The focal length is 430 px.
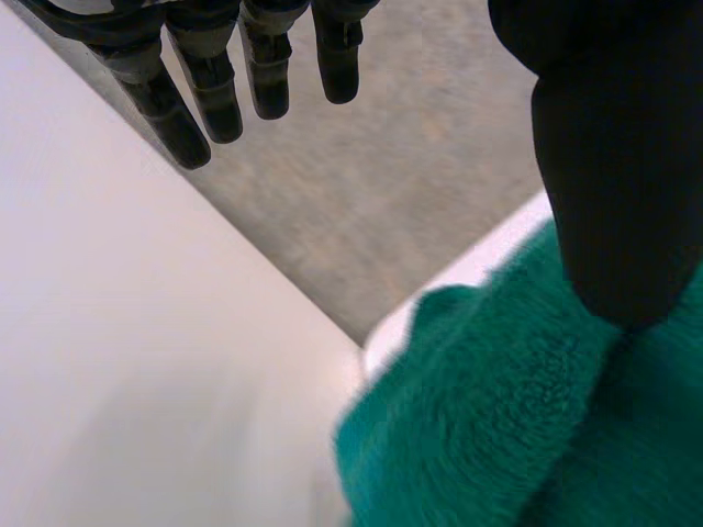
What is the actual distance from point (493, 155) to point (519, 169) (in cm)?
4.0

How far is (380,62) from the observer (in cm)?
46.3

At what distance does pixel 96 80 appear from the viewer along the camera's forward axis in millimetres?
463

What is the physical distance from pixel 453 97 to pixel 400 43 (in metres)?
0.083

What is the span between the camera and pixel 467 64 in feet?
1.548

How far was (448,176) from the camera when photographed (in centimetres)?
51.9

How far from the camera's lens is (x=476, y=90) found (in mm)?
484

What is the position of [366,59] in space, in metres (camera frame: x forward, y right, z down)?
(0.462, 0.015, -0.223)

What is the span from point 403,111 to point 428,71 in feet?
0.161

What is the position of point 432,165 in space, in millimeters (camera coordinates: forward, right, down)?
(512, 95, -121)

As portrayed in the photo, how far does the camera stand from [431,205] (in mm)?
533

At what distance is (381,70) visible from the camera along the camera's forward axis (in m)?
0.467

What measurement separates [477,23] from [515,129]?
0.409 feet

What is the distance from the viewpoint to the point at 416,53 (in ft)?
1.518

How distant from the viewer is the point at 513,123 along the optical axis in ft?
1.657

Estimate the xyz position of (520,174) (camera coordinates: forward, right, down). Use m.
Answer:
(0.530, 0.207, -0.115)
